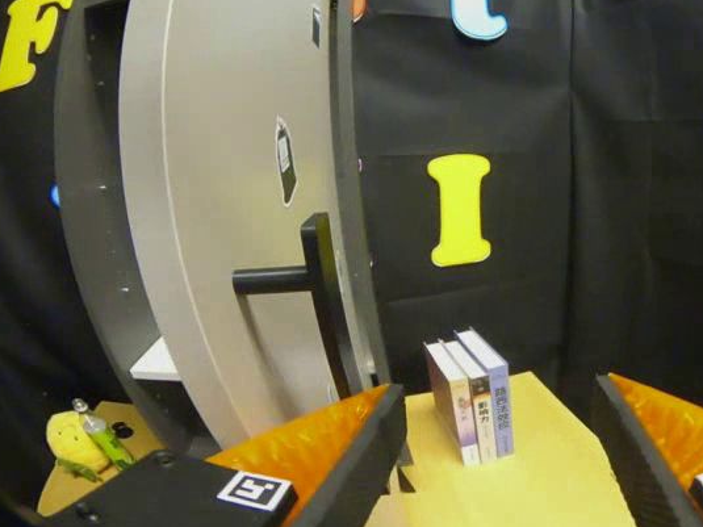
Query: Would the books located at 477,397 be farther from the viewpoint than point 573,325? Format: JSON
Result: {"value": false}
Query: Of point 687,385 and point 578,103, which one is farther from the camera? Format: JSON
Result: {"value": "point 578,103"}
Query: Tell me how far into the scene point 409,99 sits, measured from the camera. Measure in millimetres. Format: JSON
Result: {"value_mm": 855}
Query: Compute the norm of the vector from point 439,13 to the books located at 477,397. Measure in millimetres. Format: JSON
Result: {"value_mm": 890}
